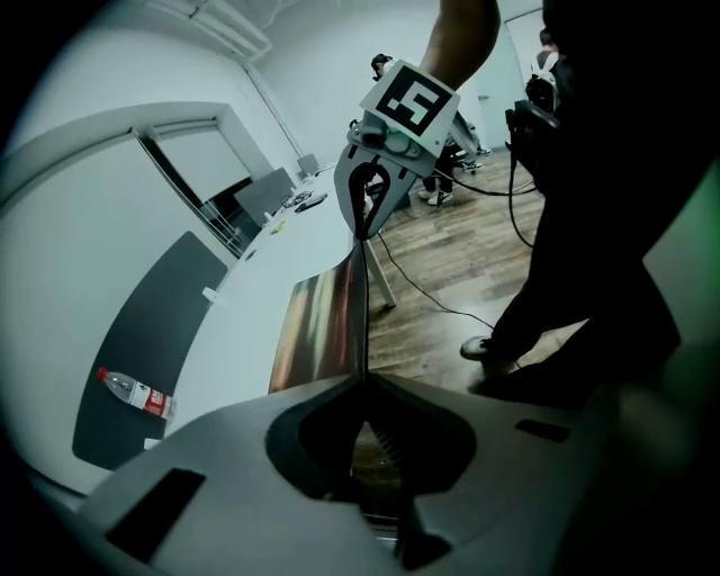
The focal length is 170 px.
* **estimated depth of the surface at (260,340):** 27 centimetres
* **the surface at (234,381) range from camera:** 23 centimetres
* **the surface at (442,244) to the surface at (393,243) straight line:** 46 centimetres
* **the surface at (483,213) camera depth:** 134 centimetres
